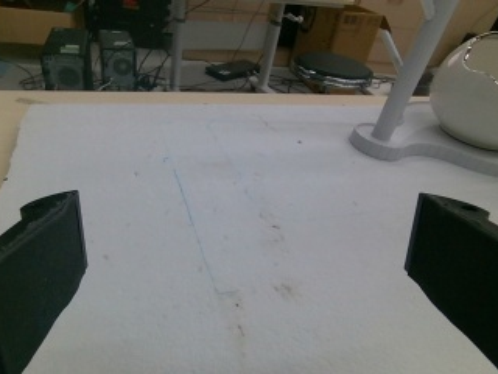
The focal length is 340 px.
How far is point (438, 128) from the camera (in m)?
0.41
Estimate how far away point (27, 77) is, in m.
1.98
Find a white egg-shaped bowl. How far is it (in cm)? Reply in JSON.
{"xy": [484, 89], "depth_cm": 33.5}
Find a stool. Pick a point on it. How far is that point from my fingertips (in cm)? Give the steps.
Where the fingertips would meet: pixel (240, 209), depth ≈ 11.4 cm
Stool: pixel (327, 69), depth ≈ 126.4 cm
Forward = object depth - fingertip depth = 126.4 - 11.4 = 115.0 cm
Right of the fingertips ≈ 42.4 cm
Down from the fingertips ≈ -44.8 cm
Distance = √(forward² + right² + down²) = √(115.0² + 42.4² + (-44.8)²) = 130.5 cm
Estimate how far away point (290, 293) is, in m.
0.21
